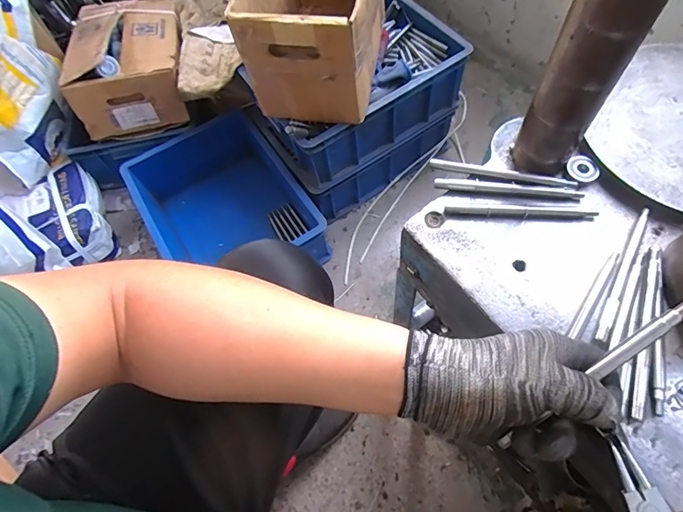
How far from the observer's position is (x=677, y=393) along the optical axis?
360mm

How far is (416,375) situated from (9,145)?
99.8 cm

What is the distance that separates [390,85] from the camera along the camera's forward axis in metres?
0.774

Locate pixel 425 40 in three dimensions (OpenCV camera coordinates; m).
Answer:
(0.183, -0.466, 0.863)

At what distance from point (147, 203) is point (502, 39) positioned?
3.350 feet

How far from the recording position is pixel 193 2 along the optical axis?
0.958 meters

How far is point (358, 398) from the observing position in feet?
1.022

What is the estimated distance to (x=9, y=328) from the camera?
0.257 meters

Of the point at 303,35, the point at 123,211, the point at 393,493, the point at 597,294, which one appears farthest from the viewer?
the point at 123,211

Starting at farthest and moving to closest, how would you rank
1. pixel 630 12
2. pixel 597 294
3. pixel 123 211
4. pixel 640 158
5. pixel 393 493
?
pixel 123 211, pixel 393 493, pixel 640 158, pixel 597 294, pixel 630 12

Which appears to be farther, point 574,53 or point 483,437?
point 574,53

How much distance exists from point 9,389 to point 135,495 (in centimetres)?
20.7

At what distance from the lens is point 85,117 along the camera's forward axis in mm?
893

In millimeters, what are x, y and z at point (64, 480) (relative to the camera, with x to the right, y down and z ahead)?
(-243, 197, 398)

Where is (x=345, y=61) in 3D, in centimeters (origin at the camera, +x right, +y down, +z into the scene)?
(0.8, -29.2, 60.6)

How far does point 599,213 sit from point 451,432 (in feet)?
0.987

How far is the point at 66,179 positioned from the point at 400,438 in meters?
0.895

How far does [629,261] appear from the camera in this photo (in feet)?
1.324

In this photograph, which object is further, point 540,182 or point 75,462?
point 540,182

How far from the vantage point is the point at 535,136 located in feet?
1.418

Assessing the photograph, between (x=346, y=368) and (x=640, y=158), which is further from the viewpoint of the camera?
(x=640, y=158)

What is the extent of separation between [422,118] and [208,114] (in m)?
0.515

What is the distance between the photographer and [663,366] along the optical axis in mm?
365
